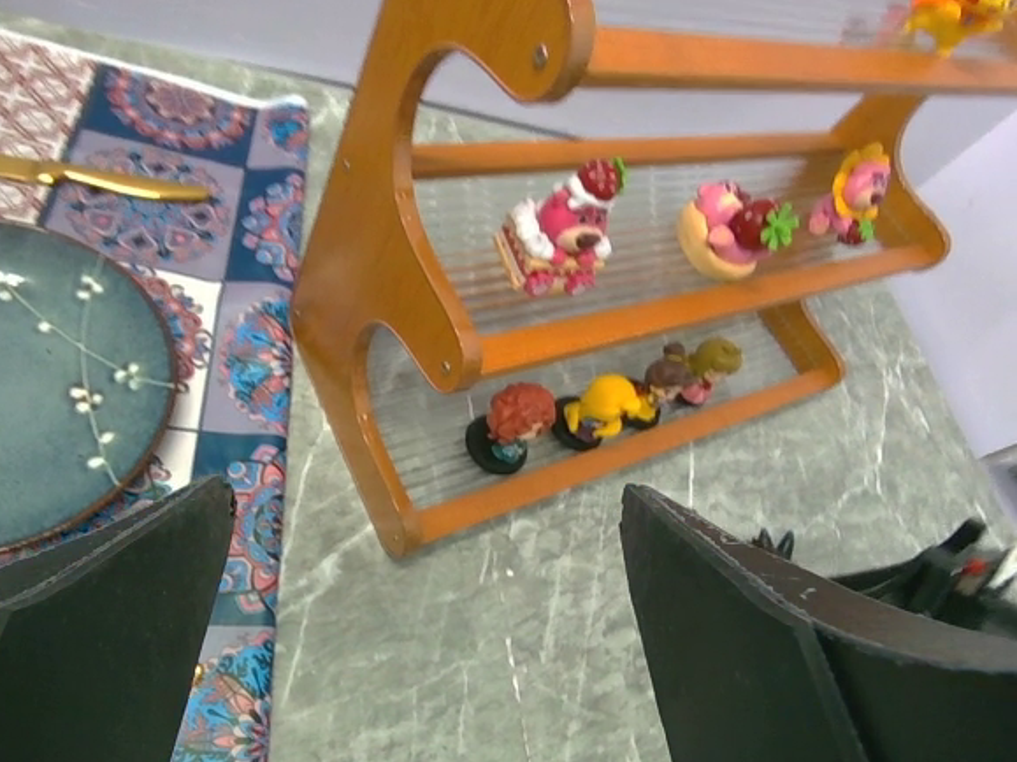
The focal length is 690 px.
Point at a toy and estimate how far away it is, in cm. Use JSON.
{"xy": [554, 244], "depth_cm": 34.3}
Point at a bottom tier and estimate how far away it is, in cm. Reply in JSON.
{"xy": [793, 362], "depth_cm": 68.3}
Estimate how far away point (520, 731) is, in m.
0.412
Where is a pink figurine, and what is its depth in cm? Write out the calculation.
Location: (847, 213)
Opposite edges: (838, 238), (867, 146)
Size in the image = √((867 − 838)² + (238 − 146)²) = 96 px
Actual size ≈ 6.5 cm
Depth = focal length × actual size / size in the image = 690 × 6.5 / 96 = 46.7 cm
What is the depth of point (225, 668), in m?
0.365
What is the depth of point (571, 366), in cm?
56.9
